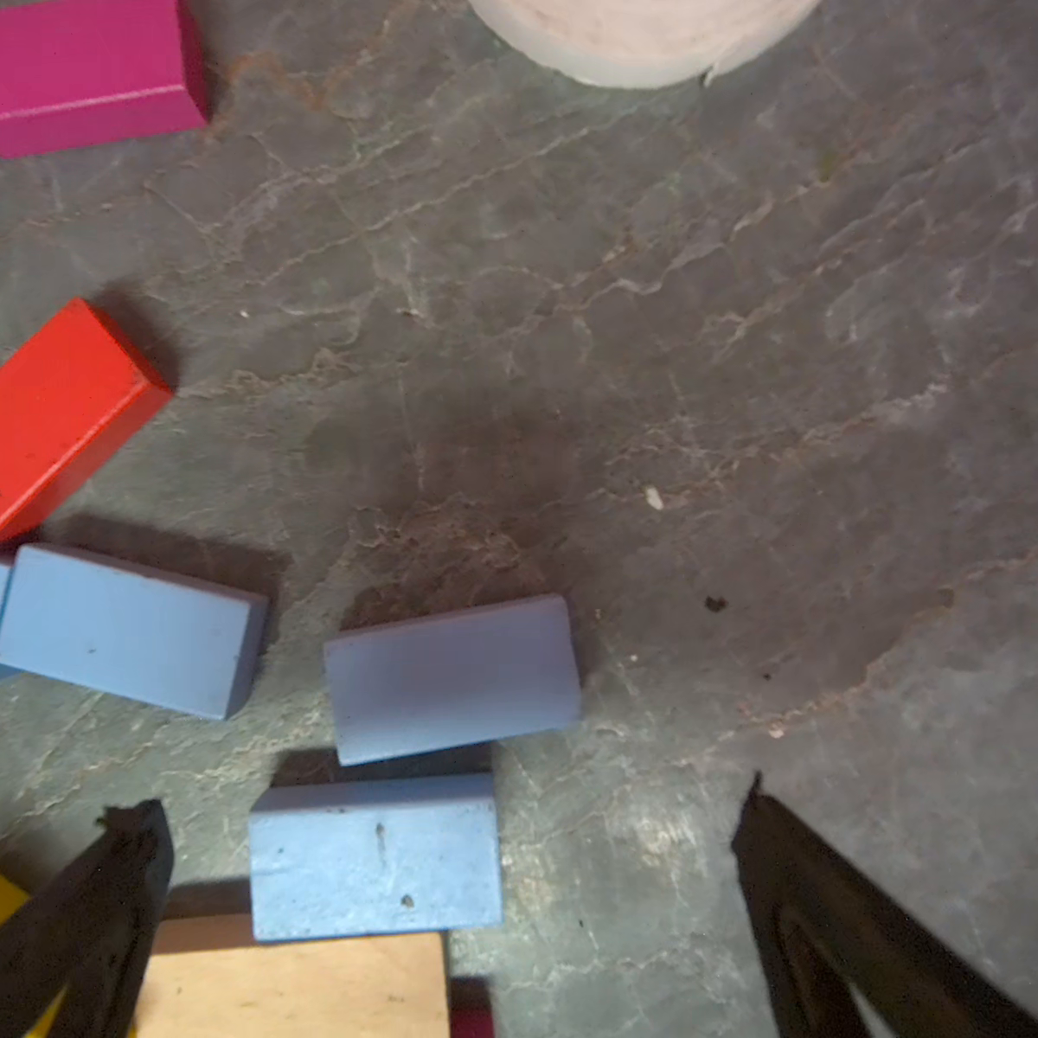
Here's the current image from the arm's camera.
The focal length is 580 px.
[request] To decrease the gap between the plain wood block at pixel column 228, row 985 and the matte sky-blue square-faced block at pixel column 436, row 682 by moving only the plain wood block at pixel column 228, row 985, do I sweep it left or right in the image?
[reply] right
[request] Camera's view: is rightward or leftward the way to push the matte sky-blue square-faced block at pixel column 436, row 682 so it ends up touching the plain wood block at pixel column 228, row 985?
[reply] leftward
